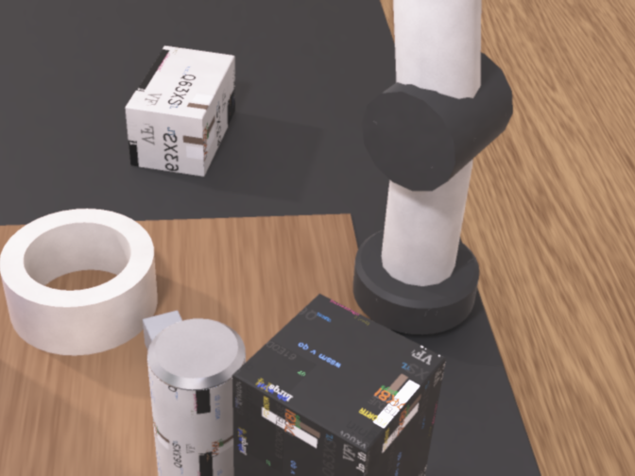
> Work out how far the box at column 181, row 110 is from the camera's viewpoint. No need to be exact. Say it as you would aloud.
eighty-six centimetres
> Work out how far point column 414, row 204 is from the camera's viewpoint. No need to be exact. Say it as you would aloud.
seventy centimetres
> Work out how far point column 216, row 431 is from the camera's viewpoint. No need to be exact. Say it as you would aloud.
fifty-six centimetres
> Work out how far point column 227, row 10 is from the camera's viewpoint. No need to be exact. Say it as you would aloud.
one hundred fourteen centimetres
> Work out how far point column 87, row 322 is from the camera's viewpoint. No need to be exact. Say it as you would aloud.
seventy centimetres
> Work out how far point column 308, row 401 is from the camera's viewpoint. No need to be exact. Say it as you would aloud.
forty-three centimetres
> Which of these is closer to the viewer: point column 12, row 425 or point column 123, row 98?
point column 12, row 425
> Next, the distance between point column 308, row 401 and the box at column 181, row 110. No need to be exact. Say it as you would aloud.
forty-eight centimetres
